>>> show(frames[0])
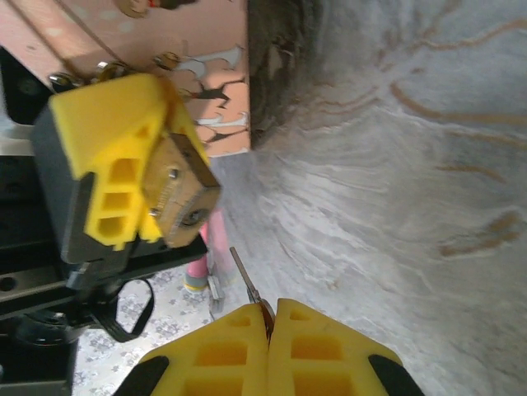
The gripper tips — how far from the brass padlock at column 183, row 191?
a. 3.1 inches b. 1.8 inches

b. 1.8 inches

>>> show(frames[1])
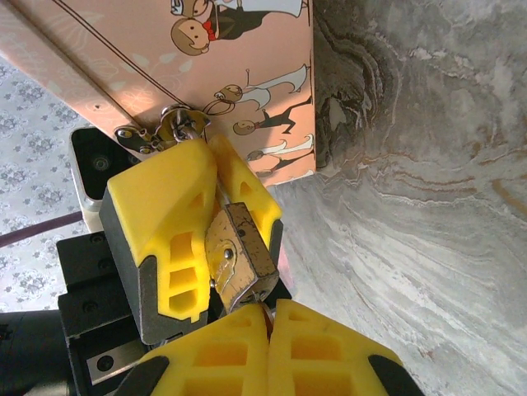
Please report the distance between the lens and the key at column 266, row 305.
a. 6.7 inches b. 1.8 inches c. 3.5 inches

c. 3.5 inches

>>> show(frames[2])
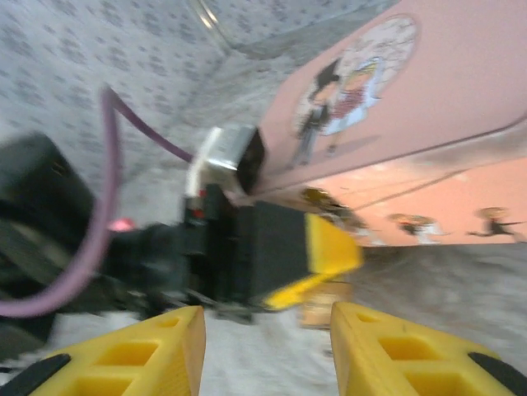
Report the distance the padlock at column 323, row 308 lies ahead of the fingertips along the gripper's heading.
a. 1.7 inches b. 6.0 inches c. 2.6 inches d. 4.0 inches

c. 2.6 inches

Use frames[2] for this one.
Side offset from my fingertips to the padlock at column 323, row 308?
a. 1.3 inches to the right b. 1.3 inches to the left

a. 1.3 inches to the right

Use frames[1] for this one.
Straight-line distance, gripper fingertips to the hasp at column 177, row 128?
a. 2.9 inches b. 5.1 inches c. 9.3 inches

a. 2.9 inches

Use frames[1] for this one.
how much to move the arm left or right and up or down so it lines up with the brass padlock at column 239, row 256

0.3 inches to the left and 0.7 inches up

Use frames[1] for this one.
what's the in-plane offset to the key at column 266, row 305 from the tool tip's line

0.0 inches to the left and 0.3 inches up

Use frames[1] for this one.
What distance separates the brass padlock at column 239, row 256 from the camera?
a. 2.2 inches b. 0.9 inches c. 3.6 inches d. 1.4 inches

c. 3.6 inches

